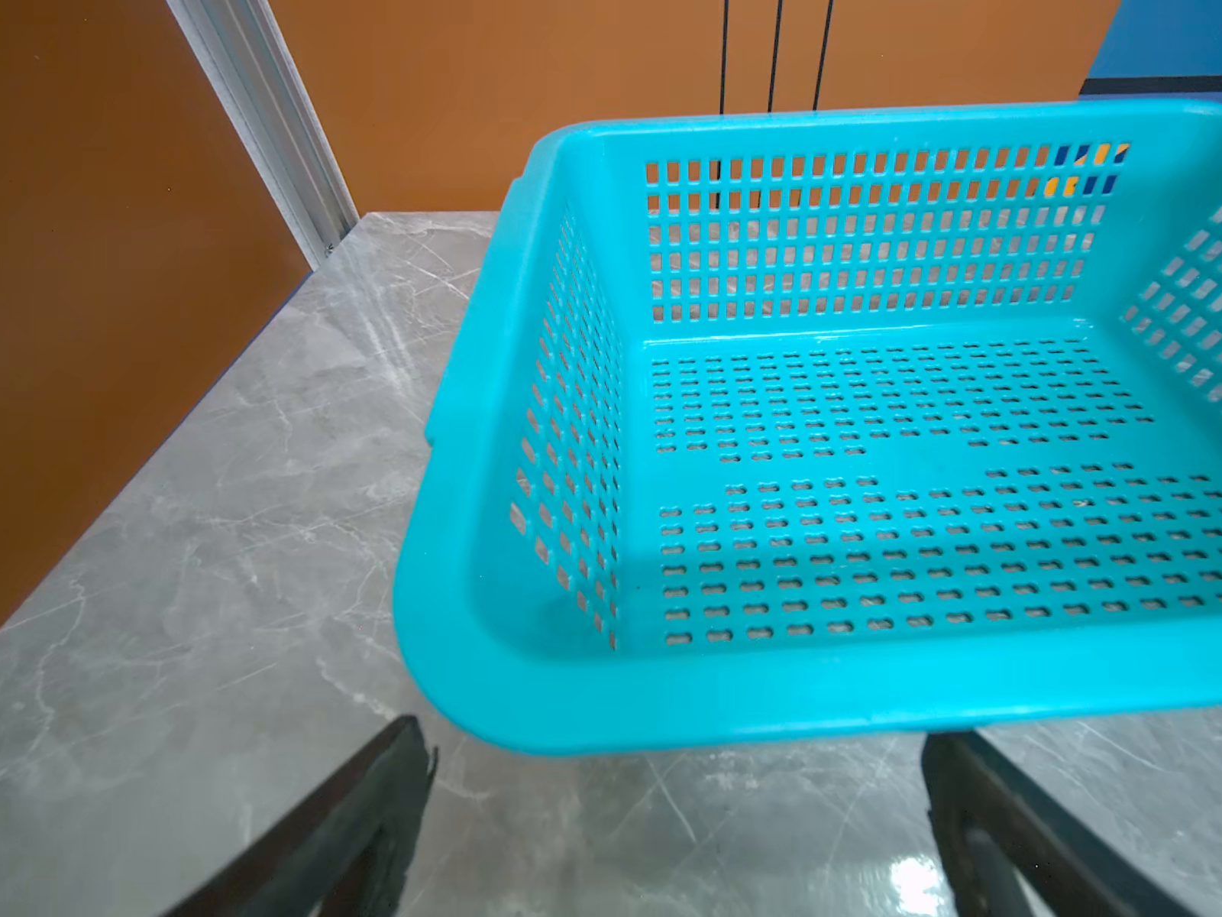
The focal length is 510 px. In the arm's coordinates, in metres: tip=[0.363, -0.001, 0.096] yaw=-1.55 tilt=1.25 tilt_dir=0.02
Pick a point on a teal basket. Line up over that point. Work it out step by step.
Teal basket: pixel (832, 706)
Going straight down, the gripper lands at: (678, 740)
Error right in the image ≈ 0.023 m
Error up in the image ≈ -0.003 m
Image right, in the arm's axes = (cos(yaw), sin(yaw)) = (cos(-1.55), sin(-1.55)) = (0.021, -1.000)
Image up, in the arm's axes = (-sin(yaw), cos(yaw)) = (1.000, 0.021)
Move = error right · image right + error up · image up = 0.023 · (0.021, -1.000) + (-0.003) · (1.000, 0.021) = (-0.003, -0.023) m
Goal = tip + move = (0.363, -0.001) + (-0.003, -0.023) = (0.360, -0.024) m
Distance to move = √((-0.003)² + (-0.023)²) = 0.023 m
Already lined up (within 0.02 m)? 0.023 ≥ 0.02, so no
